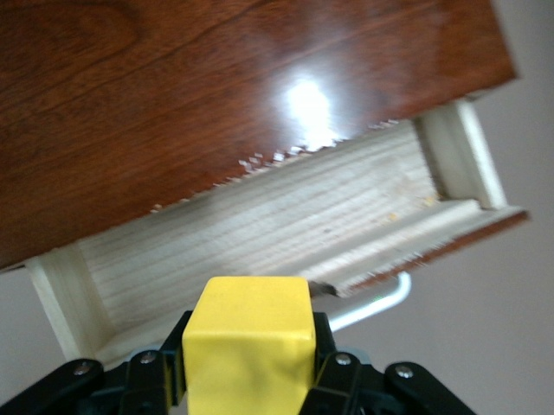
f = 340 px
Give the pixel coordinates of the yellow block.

(x=248, y=341)

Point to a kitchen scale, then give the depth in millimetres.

I'd need a view that shows the kitchen scale, and this one doesn't.

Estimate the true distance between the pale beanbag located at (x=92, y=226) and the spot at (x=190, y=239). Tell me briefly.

I don't see the pale beanbag anywhere in the frame.

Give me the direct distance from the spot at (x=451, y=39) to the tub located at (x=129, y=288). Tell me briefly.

I don't see the tub anywhere in the frame.

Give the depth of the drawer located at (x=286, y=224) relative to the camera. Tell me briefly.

The depth is 267 millimetres.

